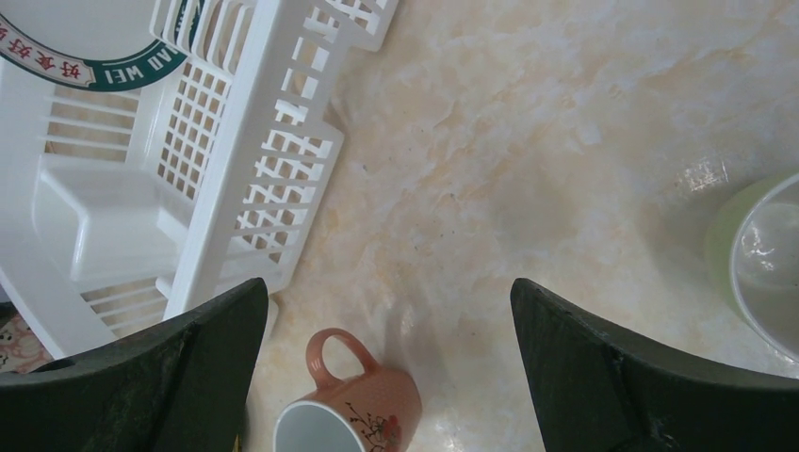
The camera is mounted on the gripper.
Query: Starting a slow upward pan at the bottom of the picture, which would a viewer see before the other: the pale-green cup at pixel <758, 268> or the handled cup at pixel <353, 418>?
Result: The handled cup
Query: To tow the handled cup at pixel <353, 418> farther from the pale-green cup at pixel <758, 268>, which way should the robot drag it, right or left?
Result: Left
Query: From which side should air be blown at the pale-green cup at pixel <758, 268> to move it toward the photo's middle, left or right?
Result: Right
